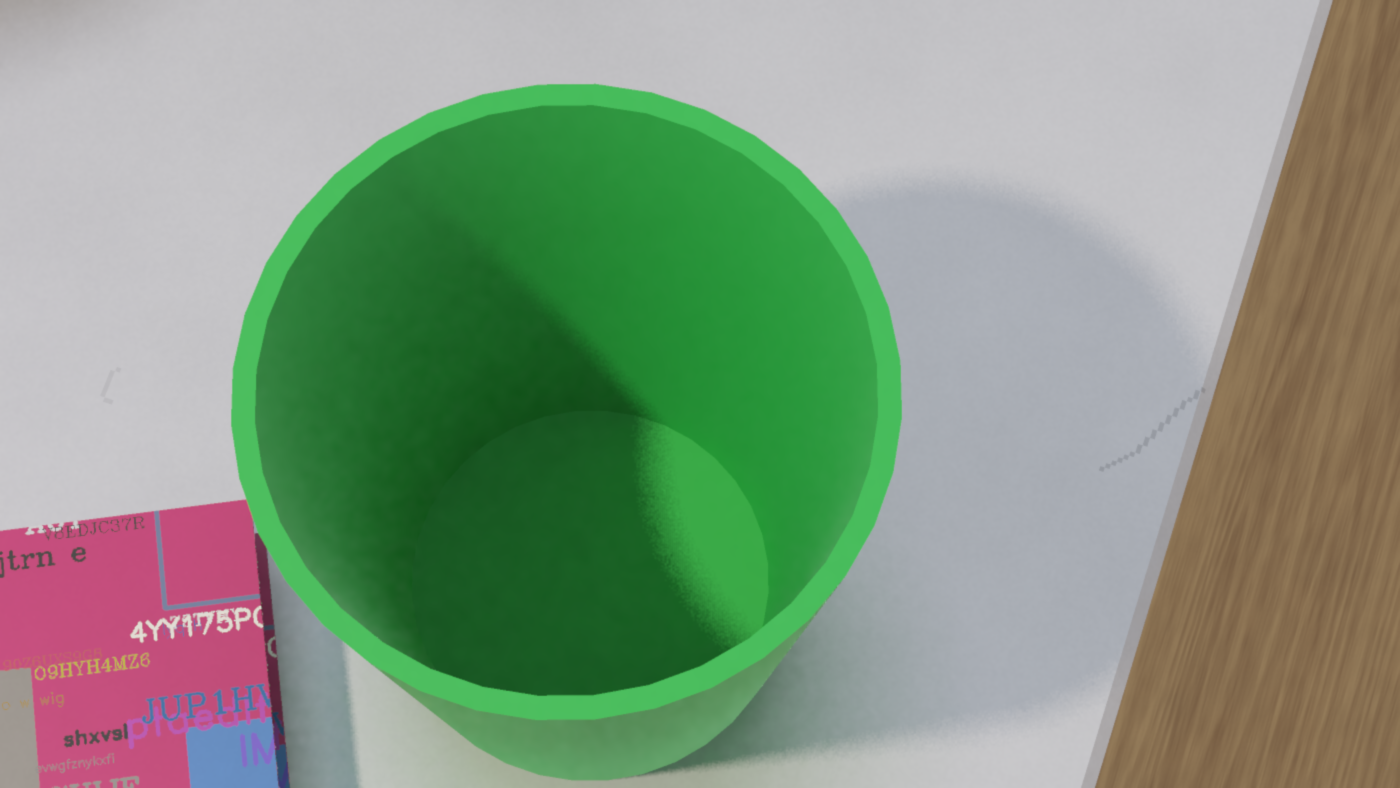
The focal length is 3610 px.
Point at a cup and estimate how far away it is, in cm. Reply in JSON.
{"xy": [568, 418], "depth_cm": 54.2}
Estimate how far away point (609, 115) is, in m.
0.47
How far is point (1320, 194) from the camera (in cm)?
139.3
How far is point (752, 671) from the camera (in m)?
0.45
